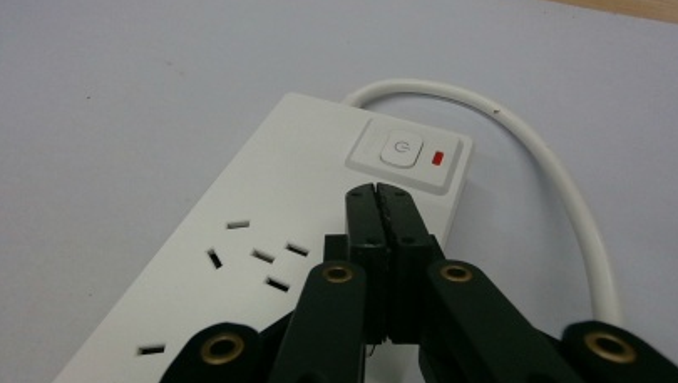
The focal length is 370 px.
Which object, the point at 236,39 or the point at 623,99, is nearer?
the point at 623,99

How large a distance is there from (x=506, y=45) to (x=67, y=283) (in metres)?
0.251

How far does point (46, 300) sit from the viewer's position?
0.137 meters

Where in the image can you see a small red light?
(437, 159)

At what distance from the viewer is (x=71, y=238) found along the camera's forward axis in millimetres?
153

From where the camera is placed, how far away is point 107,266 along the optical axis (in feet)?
0.471

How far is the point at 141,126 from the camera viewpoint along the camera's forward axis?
193 mm

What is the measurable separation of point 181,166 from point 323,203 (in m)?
0.086

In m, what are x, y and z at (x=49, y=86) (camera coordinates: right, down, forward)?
(-0.175, -0.064, 0.221)

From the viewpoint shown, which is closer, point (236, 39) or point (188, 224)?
point (188, 224)

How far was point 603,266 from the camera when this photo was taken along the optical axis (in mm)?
121

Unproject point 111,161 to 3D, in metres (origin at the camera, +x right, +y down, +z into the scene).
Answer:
(-0.112, -0.015, 0.179)

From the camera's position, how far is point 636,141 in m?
0.165

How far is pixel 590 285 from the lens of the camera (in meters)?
0.123

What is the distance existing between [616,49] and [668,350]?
0.174m

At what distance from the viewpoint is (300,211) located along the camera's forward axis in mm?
124

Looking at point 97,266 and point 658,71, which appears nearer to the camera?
point 97,266

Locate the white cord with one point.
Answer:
(568, 193)

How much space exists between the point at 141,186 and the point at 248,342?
0.137m
